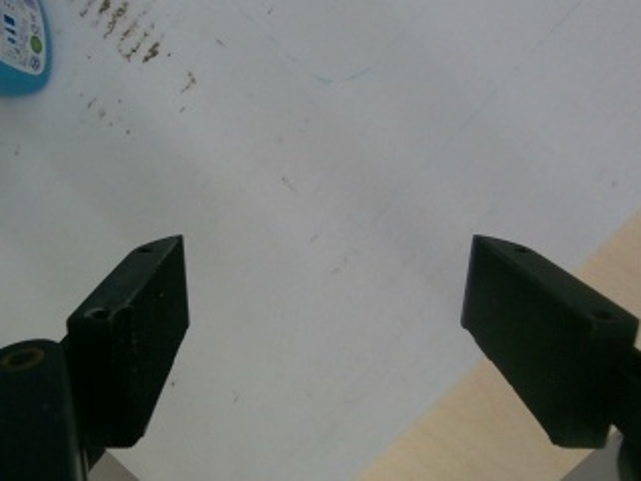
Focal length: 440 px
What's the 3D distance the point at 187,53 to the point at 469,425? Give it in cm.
I'd say 32.3 cm.

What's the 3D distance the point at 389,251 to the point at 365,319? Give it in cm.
I'd say 5.0 cm.

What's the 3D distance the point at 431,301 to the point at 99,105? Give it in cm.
I'd say 26.6 cm.

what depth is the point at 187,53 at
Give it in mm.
It's about 287 mm away.

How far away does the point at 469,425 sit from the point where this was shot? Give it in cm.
Approximately 31.3 cm.

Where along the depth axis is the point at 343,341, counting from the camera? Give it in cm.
30.7 cm, roughly.

